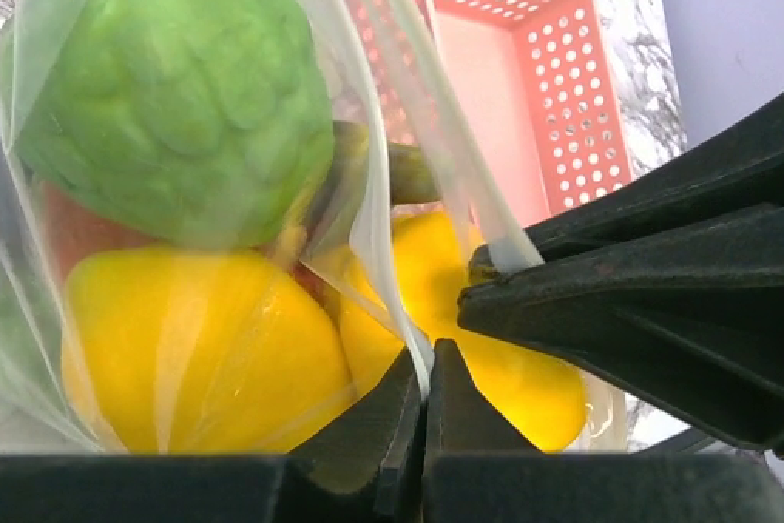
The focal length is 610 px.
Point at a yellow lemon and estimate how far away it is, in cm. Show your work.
Location: (196, 352)
Edges: (62, 349), (341, 349)
Size in pixels = 341 - 62 = 279 px
Physical size ≈ 7.0 cm
Distance = focal length × physical size / size in pixels = 610 × 7.0 / 279 = 15.3 cm
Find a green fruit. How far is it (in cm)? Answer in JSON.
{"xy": [179, 111], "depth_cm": 14.9}
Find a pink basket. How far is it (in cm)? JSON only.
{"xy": [519, 43], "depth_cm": 53.8}
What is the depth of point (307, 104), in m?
0.17
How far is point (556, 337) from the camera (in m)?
0.15
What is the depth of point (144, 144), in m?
0.15
